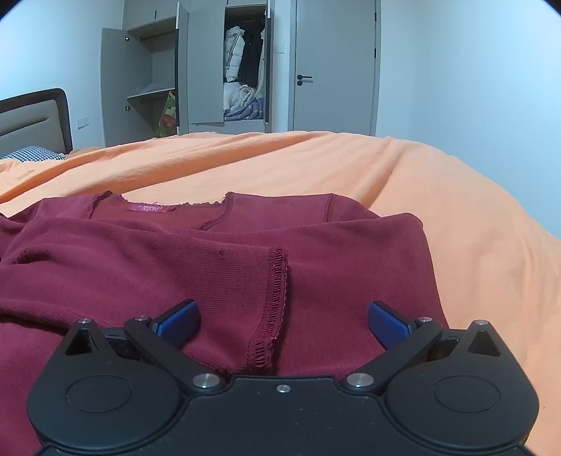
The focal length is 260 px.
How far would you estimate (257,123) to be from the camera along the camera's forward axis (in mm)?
2383

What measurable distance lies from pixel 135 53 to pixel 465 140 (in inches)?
134.24

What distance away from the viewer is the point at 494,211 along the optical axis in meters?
0.232

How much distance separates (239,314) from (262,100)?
260.2cm

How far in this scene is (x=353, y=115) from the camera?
2.343 meters

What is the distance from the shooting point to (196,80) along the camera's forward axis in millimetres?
2138

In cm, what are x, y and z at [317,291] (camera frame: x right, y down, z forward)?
(1.7, 2.5, 13.4)

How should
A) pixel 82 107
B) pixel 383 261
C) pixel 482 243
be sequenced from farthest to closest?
pixel 82 107 > pixel 482 243 > pixel 383 261

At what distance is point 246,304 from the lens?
0.128m

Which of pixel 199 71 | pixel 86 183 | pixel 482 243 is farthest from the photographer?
pixel 199 71

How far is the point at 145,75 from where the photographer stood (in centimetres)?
239.9

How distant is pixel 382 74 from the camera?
208.6 centimetres

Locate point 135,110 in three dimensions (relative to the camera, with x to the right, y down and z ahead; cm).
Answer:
(-175.3, -154.0, 240.8)

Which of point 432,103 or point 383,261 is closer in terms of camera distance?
point 383,261

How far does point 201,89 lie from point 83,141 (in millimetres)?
1273

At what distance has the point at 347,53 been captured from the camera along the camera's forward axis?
6.601 ft

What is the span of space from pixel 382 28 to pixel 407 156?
2.530 meters

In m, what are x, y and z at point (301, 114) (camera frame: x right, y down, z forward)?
(0.149, -1.263, 2.360)

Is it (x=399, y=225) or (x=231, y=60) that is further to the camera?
(x=231, y=60)

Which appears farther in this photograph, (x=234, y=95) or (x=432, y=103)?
(x=234, y=95)

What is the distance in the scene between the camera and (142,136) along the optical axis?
2670 millimetres

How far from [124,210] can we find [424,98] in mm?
2545

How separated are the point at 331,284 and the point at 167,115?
2905 mm
